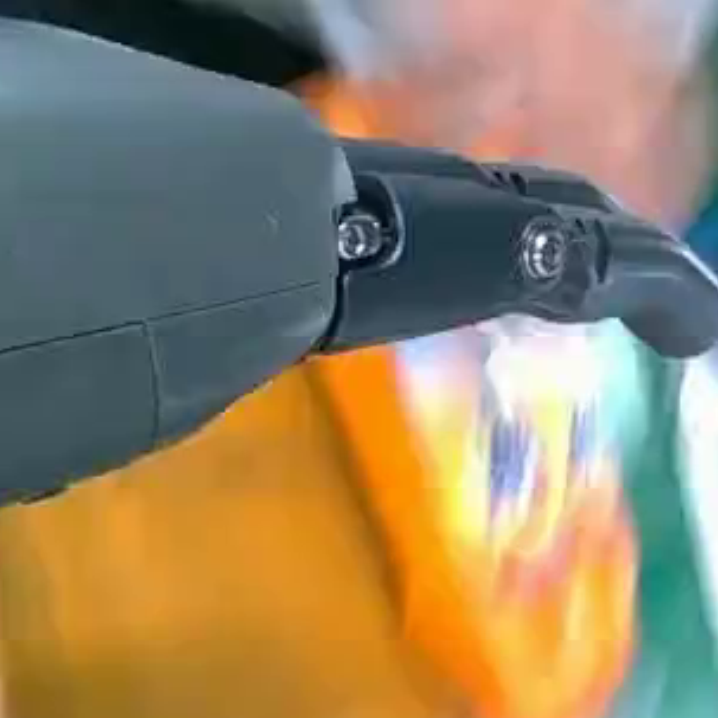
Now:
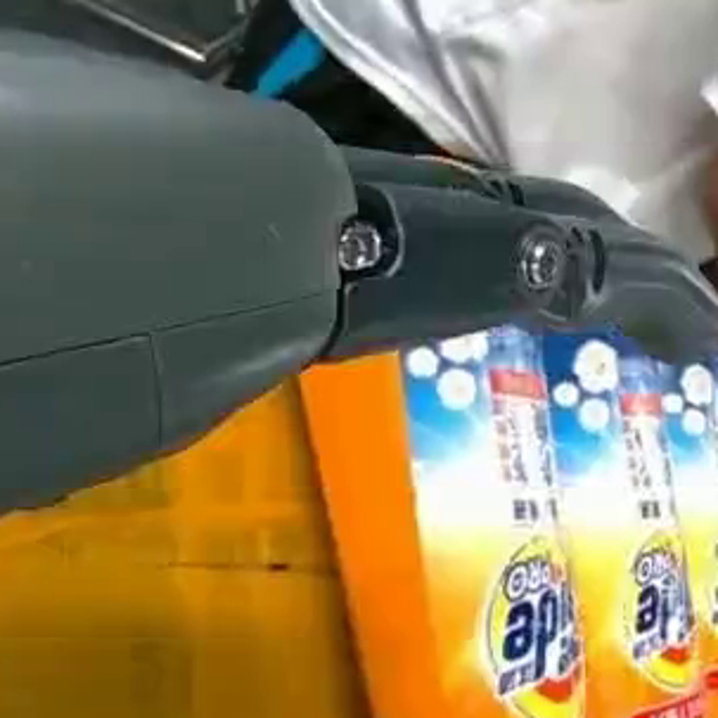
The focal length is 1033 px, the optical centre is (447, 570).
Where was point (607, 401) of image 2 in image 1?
hidden
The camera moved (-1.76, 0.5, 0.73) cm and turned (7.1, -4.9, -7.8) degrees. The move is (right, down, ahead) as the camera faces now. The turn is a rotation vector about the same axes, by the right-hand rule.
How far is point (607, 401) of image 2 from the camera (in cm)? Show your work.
Match in image 1: hidden, so can't triangulate
Estimated depth ≈ 38.0 cm
